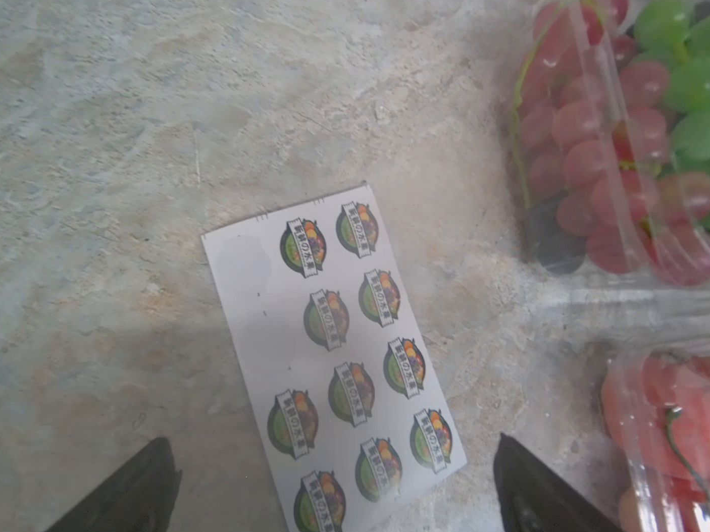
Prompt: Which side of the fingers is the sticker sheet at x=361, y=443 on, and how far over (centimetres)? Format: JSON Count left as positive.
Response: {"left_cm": -1.0}

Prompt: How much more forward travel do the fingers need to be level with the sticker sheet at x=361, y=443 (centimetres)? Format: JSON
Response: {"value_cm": 2.3}

